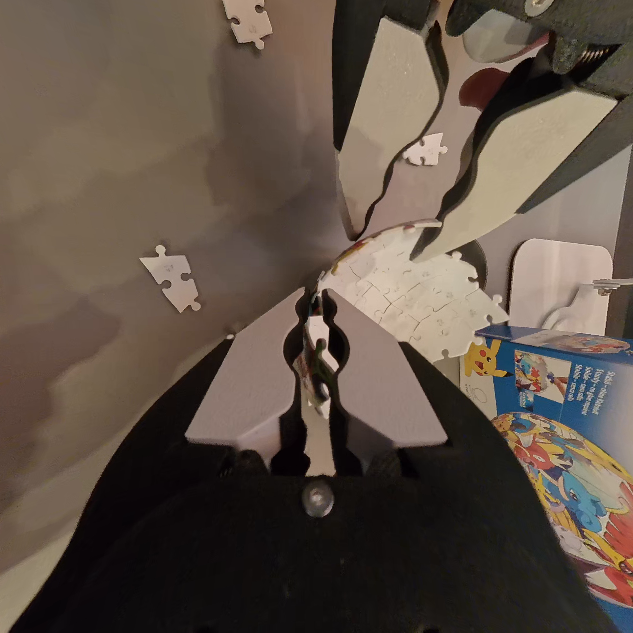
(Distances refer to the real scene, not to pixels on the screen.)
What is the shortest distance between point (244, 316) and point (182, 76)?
0.512 ft

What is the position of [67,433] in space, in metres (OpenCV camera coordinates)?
(-0.155, 0.073, 0.166)

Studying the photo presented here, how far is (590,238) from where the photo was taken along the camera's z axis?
311mm

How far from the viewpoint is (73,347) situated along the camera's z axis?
0.533ft

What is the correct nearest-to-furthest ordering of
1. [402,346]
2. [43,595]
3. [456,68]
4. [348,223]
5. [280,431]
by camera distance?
[43,595], [280,431], [402,346], [348,223], [456,68]

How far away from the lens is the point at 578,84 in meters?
0.075

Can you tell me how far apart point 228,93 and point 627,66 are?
194 mm

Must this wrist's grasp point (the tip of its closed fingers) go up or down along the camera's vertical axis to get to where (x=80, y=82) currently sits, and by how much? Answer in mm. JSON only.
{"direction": "up", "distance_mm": 118}

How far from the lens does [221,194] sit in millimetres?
181

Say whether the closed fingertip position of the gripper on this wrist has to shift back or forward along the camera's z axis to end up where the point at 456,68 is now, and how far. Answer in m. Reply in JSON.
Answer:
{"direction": "forward", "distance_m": 0.078}

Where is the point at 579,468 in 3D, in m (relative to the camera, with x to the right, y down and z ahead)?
(0.178, 0.103, 0.179)

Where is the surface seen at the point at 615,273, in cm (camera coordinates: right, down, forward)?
(37.5, -5.4, 33.4)

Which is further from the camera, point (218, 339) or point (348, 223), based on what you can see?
point (218, 339)

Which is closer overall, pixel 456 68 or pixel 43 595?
pixel 43 595

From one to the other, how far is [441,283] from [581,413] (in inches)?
4.83

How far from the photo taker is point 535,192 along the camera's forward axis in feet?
0.328

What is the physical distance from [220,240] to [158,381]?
10.5cm

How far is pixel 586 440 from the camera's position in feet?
0.570

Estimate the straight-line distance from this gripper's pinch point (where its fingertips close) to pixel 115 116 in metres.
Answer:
0.159

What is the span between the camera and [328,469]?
0.229 meters

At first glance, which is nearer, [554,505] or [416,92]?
[416,92]

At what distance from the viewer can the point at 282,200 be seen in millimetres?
194

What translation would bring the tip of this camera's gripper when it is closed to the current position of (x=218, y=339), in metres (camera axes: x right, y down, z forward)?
(-0.071, 0.031, 0.037)

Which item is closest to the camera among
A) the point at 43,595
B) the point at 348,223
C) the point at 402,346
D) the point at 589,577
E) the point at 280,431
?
the point at 43,595

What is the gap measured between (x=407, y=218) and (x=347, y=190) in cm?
12.7

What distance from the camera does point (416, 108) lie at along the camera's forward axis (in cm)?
9.0

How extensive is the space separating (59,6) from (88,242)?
12.6 cm
